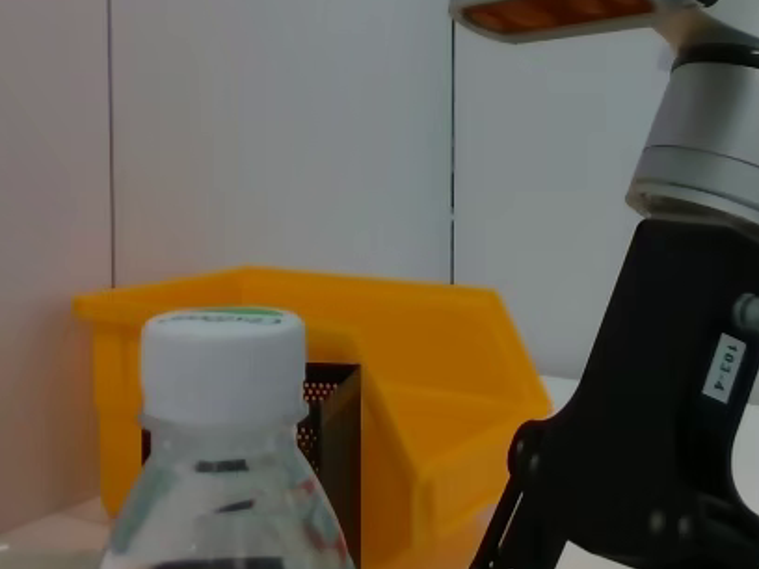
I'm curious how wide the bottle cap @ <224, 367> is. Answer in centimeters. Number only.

3.0

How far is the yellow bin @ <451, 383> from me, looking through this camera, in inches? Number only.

24.9

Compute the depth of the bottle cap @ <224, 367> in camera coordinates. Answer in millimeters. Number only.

207

